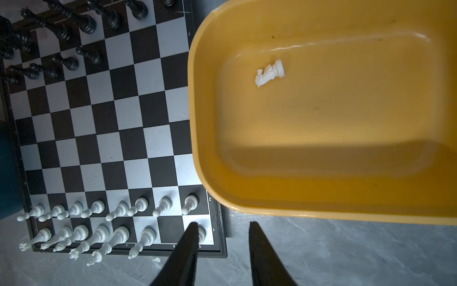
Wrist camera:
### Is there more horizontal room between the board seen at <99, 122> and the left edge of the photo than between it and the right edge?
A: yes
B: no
B

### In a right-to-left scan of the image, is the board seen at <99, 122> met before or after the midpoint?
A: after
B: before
A

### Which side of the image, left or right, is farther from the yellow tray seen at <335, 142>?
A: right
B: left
B

